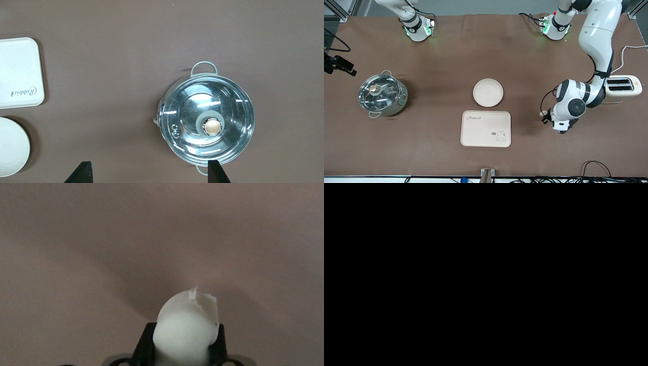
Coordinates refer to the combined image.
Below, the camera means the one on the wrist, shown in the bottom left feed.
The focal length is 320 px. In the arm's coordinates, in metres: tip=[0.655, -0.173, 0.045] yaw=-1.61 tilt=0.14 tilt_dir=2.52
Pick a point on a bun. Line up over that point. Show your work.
Bun: at (186, 321)
Where the gripper would land: (183, 354)
Offset right in the picture ≈ 0.005 m
Offset up in the picture ≈ 0.030 m
Picture right, in the arm's axes = (cos(yaw), sin(yaw)) = (cos(-1.61), sin(-1.61)) = (-0.039, -0.999)
Picture up, in the arm's axes = (-sin(yaw), cos(yaw)) = (0.999, -0.039)
Move = offset right * picture right + offset up * picture up = 0.005 * (-0.039, -0.999) + 0.030 * (0.999, -0.039) = (0.030, -0.006) m
Goal = tip + move = (0.655, -0.173) + (0.030, -0.006) = (0.685, -0.179) m
Length of the move = sqrt(0.030^2 + (-0.006)^2) = 0.031 m
Lined up before the move (within 0.02 m)? 0.031 >= 0.02, so no
